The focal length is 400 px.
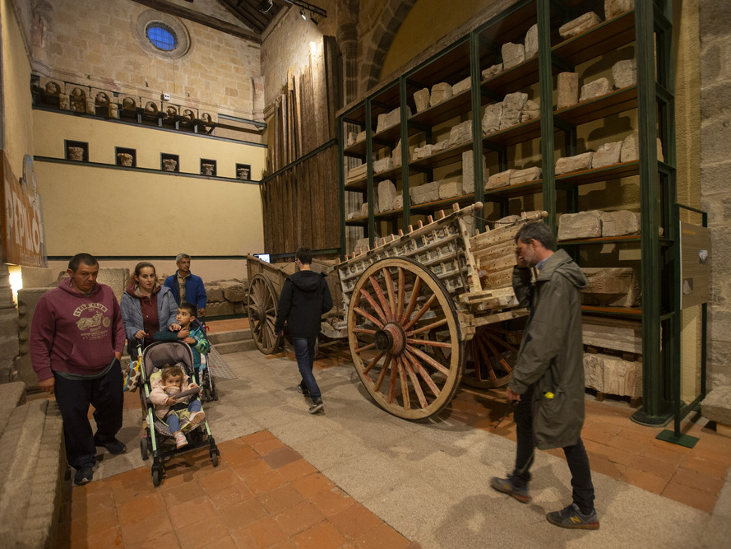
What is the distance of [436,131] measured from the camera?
246 inches

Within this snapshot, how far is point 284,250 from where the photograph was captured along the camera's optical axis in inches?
400

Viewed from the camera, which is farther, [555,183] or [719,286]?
[555,183]

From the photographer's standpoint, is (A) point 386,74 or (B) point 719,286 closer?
(B) point 719,286

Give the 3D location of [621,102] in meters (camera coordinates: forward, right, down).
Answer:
(3.87, 2.51, -1.68)

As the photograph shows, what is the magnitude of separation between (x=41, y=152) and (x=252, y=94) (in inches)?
220

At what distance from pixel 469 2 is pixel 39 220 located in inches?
339

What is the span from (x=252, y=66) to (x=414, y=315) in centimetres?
1148

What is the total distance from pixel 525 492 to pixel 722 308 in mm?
2618

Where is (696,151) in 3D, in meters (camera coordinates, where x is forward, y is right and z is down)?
(3.62, 3.05, -1.14)

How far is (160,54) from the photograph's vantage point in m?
10.7

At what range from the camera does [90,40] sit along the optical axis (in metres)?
9.82

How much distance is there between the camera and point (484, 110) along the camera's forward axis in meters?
5.40

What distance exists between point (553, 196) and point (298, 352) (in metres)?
3.04

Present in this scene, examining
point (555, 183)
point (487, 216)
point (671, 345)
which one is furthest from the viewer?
point (487, 216)

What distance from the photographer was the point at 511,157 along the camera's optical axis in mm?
5174

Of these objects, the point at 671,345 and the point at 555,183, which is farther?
the point at 555,183

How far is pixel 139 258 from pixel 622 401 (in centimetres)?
1013

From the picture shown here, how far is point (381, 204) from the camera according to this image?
20.8 ft

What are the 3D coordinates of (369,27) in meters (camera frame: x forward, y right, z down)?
(7.48, 0.08, -4.61)

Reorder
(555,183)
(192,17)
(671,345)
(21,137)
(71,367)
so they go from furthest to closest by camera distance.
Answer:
(192,17), (21,137), (555,183), (671,345), (71,367)

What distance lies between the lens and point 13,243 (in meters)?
4.43

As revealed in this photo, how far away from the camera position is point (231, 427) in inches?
143
